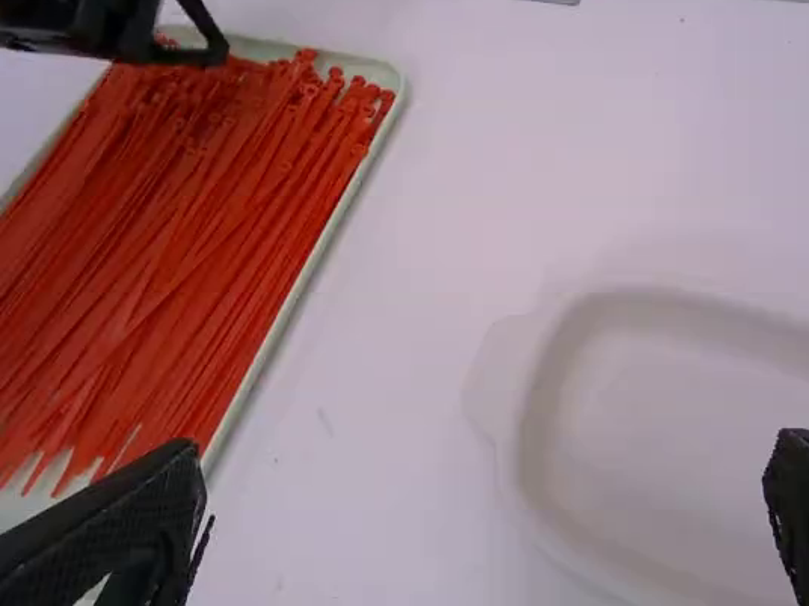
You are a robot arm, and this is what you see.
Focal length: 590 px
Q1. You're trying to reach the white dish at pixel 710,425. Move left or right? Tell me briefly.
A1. With the gripper as reference, the white dish at pixel 710,425 sits to the right.

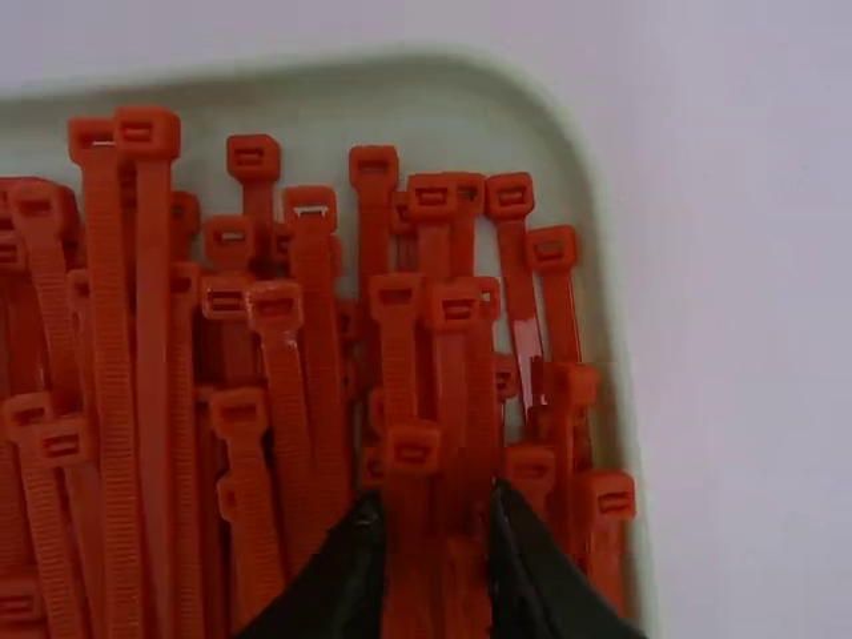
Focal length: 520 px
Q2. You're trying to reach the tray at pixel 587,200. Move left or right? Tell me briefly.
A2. With the gripper as reference, the tray at pixel 587,200 sits to the right.

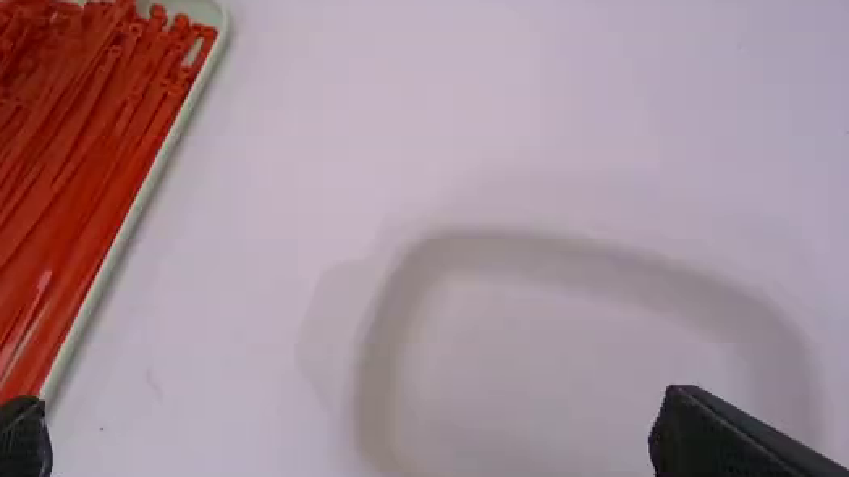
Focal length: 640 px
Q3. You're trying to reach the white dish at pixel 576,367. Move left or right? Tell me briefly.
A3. With the gripper as reference, the white dish at pixel 576,367 sits to the right.

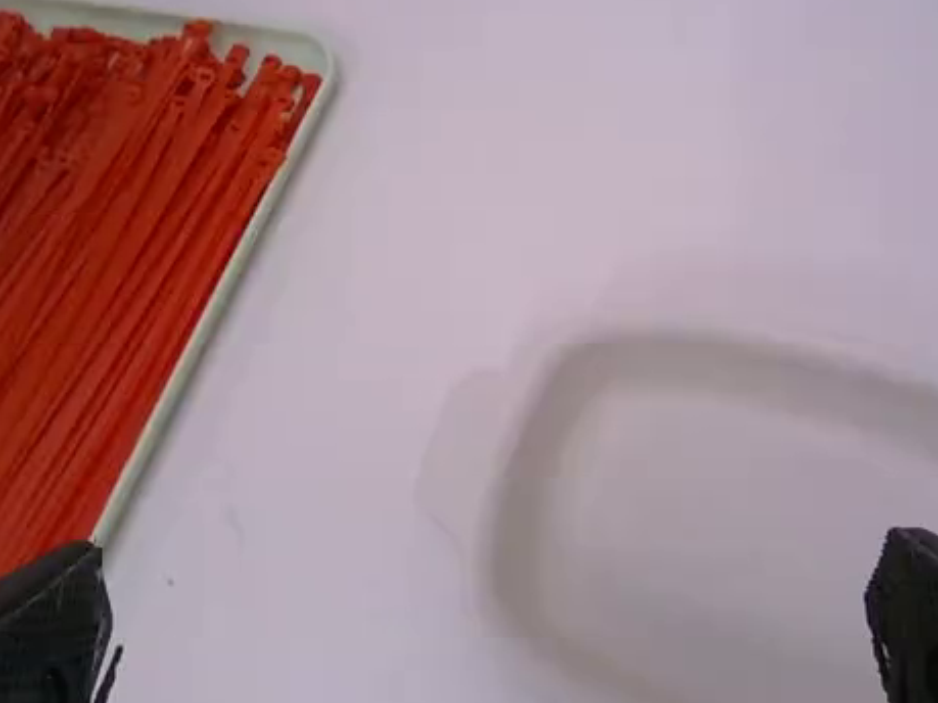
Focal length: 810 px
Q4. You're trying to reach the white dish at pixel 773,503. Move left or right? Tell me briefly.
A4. With the gripper as reference, the white dish at pixel 773,503 sits to the right.

